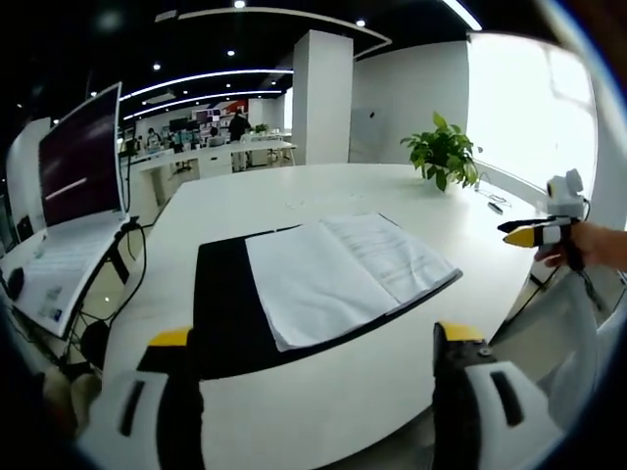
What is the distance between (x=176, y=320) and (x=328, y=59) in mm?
3328

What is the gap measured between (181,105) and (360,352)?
7.655 metres

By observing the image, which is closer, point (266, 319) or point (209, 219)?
point (266, 319)

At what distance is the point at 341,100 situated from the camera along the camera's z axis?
2605 millimetres

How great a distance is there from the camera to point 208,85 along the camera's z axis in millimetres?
4391

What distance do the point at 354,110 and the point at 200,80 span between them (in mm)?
4442

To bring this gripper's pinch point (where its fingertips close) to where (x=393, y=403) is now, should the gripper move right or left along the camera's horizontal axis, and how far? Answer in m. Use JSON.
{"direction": "right", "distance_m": 0.084}

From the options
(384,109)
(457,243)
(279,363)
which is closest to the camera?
(279,363)

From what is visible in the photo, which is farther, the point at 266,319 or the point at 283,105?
the point at 283,105

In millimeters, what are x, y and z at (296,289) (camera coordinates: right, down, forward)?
(-31, 87, 321)

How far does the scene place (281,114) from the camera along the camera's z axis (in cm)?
631.1

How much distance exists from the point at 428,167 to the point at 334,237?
0.674m

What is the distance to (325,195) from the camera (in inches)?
28.33

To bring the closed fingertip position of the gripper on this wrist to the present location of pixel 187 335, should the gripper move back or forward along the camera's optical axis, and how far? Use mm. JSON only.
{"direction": "back", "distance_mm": 36}

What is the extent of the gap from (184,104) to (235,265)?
737.3 cm

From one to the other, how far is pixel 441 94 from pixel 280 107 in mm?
6083

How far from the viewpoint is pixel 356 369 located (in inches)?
8.11

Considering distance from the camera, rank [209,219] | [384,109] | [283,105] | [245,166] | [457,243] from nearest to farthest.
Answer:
[457,243], [209,219], [384,109], [245,166], [283,105]

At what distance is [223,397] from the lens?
162 mm

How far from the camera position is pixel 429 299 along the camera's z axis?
301 mm

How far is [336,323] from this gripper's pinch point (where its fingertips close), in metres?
0.162

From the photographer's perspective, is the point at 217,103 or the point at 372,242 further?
the point at 217,103

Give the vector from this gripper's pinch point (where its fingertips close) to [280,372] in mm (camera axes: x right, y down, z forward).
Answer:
(-45, 105, 86)

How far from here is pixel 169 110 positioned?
180.17 inches

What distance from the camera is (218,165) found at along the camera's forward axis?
2.090m

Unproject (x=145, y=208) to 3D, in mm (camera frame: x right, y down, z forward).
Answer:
(-2064, -323, 1851)

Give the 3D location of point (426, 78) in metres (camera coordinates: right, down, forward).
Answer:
(1.583, -2.229, 1.986)
